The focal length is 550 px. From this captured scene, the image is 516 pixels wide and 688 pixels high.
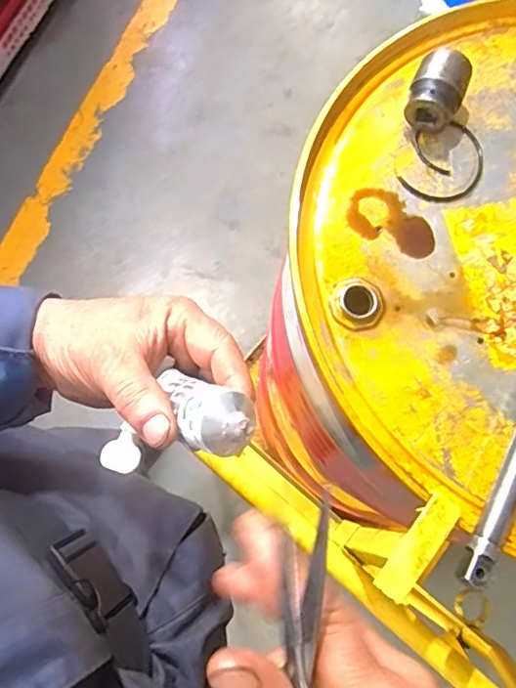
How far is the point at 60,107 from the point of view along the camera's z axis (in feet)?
5.095

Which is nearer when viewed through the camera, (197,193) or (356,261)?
(356,261)

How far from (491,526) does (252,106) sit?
143.7cm

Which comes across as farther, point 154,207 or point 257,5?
point 257,5

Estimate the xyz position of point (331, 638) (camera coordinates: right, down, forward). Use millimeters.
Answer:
(25, 101, 188)

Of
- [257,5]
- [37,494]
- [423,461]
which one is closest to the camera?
[37,494]

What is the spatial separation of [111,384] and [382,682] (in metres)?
0.169

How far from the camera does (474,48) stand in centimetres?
56.7

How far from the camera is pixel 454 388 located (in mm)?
474

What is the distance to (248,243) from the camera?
1458 mm

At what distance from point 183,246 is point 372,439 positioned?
109.5 cm

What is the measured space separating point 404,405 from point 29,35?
1.686 metres

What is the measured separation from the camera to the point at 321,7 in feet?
5.589

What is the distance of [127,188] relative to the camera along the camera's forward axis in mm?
1521

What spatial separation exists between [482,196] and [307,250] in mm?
184

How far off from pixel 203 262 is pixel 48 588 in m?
1.239

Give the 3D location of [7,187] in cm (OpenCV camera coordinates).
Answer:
(-68.5, -42.8, 149.4)

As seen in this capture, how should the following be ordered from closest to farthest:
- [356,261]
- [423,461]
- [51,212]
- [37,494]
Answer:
[37,494], [423,461], [356,261], [51,212]

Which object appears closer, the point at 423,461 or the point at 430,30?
the point at 423,461

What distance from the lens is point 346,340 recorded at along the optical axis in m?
0.480

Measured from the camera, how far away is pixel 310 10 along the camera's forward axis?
66.80 inches

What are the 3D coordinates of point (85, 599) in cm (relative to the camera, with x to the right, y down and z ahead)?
(-9.9, 14.7, 31.5)

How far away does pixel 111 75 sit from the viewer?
1.604 m
